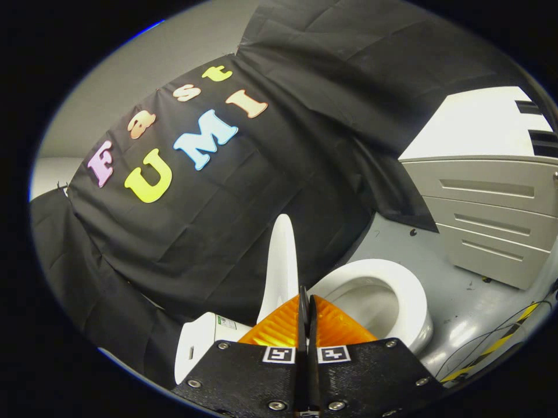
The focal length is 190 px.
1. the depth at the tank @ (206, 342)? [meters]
0.316
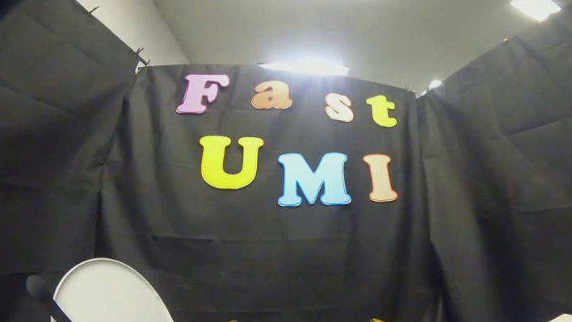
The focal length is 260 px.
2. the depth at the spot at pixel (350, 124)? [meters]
1.586
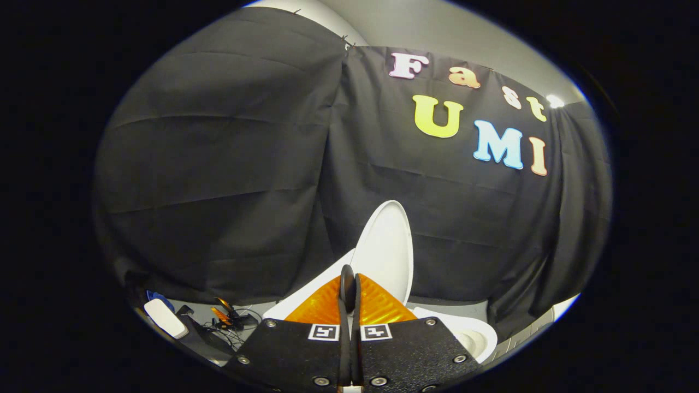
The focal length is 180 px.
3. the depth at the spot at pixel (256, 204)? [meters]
0.712
